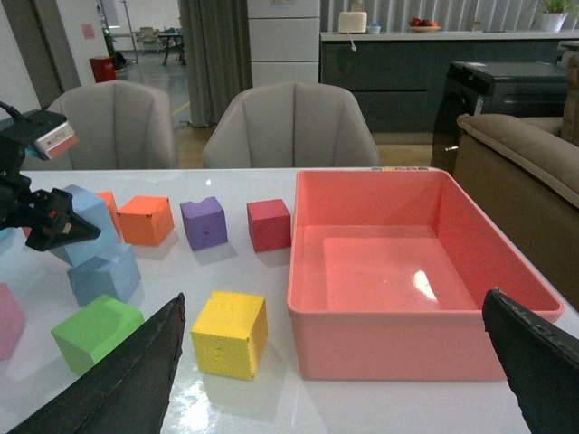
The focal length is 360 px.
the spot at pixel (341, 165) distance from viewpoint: 1008 mm
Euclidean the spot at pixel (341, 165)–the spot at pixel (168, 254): 586 mm
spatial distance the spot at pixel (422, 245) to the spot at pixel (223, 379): 370 mm
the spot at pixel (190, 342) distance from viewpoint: 419 mm
